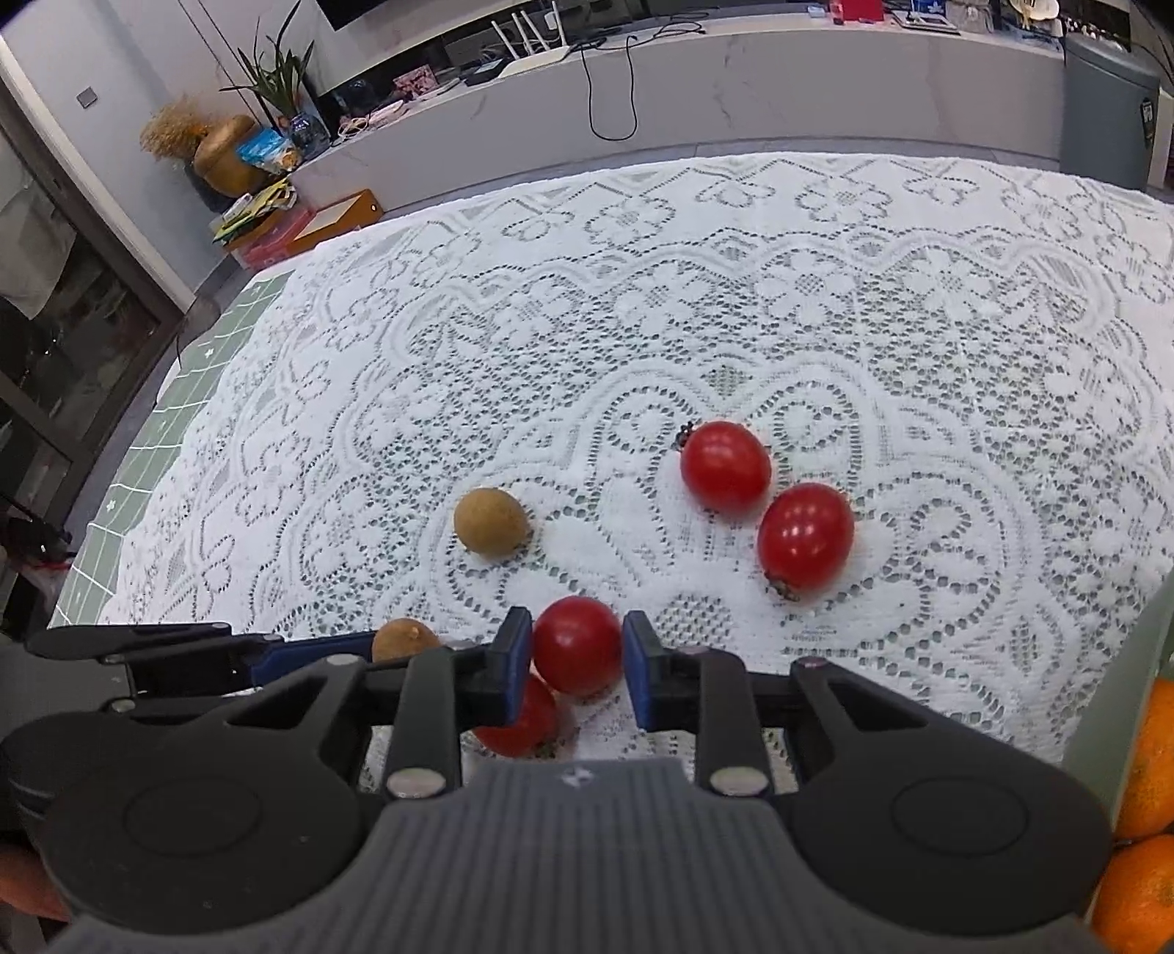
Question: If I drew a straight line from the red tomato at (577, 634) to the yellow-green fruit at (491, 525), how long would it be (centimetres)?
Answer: ~7.3 centimeters

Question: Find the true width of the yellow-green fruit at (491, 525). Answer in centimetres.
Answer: ~2.8 centimeters

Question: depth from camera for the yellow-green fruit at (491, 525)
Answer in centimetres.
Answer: ~20.4 centimeters

